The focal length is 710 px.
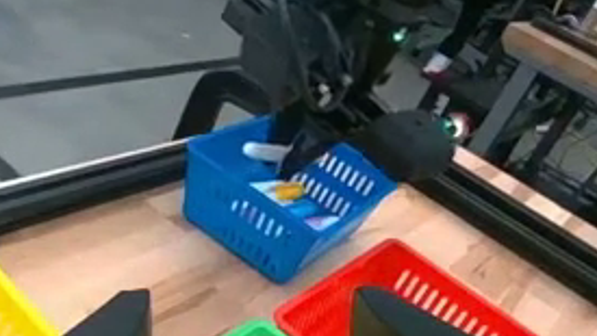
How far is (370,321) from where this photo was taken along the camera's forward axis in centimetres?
9.9

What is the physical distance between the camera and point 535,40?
186.9 cm

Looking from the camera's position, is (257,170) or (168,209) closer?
(168,209)

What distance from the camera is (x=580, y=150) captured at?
305.9 cm

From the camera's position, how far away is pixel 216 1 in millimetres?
4290

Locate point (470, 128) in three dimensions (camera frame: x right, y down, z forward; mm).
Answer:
(572, -129, 2516)

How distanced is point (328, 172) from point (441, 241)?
128 mm

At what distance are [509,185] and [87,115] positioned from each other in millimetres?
1914

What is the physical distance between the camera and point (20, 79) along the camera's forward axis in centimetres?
247.1

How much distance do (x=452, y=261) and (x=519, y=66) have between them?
141.3 cm

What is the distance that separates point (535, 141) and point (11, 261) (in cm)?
269.1

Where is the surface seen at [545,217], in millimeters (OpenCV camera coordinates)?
(240, 50, 732)

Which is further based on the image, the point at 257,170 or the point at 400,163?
the point at 257,170

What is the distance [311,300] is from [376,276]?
9.6cm

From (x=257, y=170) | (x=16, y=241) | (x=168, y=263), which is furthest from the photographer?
(x=257, y=170)

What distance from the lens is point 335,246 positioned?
53.8 centimetres

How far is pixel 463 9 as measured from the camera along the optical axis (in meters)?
3.804

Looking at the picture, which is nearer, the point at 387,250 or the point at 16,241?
the point at 16,241

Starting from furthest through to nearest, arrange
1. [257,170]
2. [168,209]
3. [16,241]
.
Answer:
[257,170] > [168,209] > [16,241]

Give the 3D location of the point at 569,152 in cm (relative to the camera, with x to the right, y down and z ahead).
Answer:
(108.8, -5.6, 305.6)

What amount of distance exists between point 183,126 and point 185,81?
95.73 inches

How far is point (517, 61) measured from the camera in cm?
191.8

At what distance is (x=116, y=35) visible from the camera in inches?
126.06
